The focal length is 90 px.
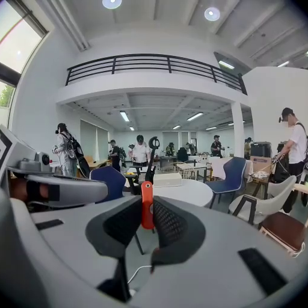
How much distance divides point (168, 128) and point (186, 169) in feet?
12.092

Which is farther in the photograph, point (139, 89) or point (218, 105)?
point (218, 105)

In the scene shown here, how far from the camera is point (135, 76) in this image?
1.695 meters

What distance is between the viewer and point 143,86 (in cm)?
175.9

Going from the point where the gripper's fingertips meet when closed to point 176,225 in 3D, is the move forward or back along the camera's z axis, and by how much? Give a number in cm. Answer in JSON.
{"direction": "back", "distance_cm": 3.9}

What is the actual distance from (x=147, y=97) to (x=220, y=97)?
2211mm

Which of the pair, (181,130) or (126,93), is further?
(181,130)

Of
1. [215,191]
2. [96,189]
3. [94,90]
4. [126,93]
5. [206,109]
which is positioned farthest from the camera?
[206,109]

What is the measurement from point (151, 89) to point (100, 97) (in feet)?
5.474

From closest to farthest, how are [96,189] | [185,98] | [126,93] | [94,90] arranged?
1. [96,189]
2. [94,90]
3. [126,93]
4. [185,98]

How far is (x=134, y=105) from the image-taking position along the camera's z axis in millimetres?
3200

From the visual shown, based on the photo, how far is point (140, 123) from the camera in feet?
16.239

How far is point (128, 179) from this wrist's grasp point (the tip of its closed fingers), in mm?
1099

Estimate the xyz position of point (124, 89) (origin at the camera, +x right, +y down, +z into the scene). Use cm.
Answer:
(-66.1, -148.4, 177.5)

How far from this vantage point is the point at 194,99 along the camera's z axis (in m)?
2.785

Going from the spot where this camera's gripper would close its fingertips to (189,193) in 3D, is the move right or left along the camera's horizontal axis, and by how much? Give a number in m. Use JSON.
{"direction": "right", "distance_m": 0.270}

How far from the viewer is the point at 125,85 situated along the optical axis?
5.596ft

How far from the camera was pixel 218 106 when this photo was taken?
311.3cm

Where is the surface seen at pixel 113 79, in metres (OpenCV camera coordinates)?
(-0.930, -1.739, 1.642)

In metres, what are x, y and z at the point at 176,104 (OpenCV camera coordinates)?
(0.896, -1.934, 3.247)

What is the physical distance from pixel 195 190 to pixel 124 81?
242.5 cm

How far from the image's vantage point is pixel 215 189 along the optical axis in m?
1.039

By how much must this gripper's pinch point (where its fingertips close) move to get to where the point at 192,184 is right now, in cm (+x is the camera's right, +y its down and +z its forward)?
(35.6, 21.7, 64.7)

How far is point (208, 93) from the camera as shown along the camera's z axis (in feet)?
6.391

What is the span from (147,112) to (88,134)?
2.875m

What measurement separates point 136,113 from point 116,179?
3.790 meters
